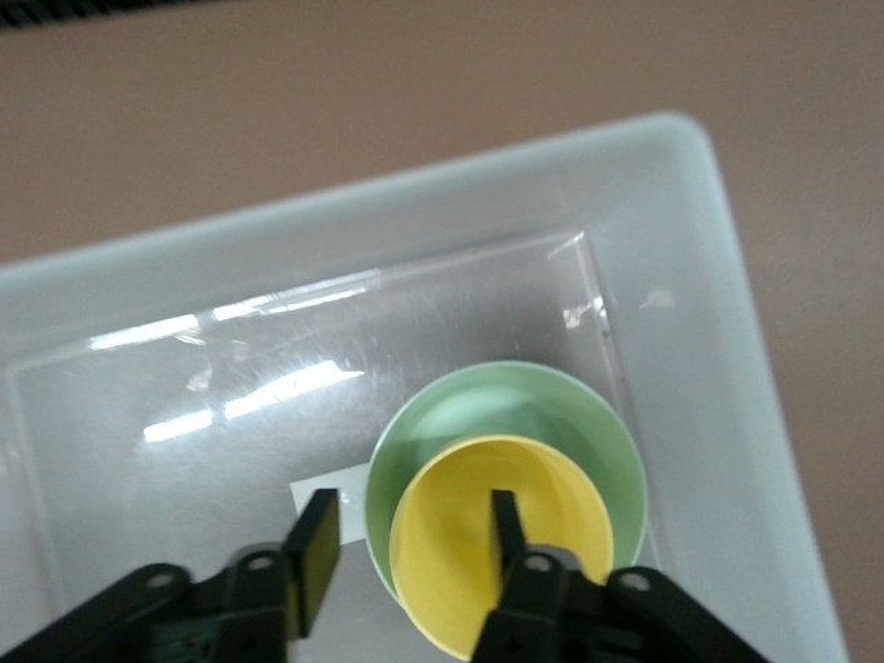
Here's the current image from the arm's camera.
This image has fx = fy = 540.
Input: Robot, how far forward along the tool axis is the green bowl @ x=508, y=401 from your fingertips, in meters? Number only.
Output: 0.104
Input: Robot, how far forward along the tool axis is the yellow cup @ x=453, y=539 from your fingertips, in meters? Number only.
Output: 0.067
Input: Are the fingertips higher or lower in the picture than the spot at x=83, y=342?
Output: lower
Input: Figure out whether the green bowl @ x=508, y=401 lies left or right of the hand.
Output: right
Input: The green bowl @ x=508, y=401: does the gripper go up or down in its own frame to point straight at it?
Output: up
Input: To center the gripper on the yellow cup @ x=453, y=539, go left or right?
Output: right
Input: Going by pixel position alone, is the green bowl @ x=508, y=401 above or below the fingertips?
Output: above
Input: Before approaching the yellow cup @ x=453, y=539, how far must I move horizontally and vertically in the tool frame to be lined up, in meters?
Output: right 0.013, down 0.032
